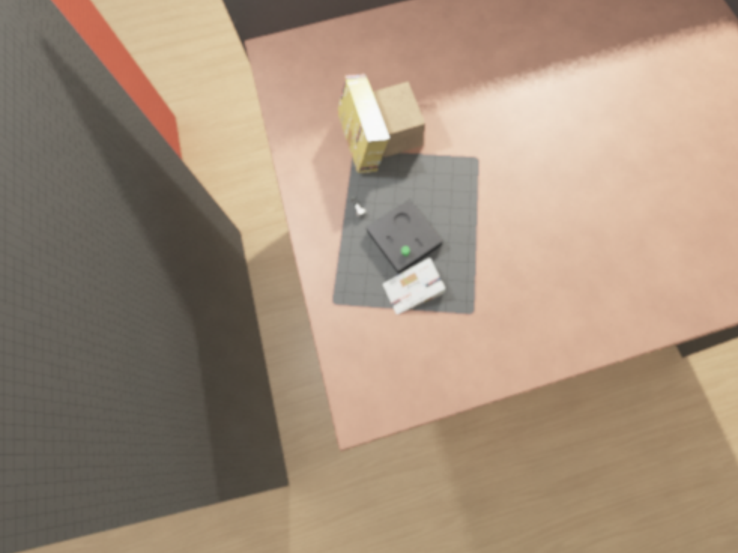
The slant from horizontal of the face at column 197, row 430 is 90 deg.
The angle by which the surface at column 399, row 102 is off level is 0 deg.
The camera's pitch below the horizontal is 70 deg.
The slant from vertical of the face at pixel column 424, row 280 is 73 deg.
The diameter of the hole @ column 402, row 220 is 3.1cm.
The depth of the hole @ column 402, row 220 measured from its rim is 0.5cm.
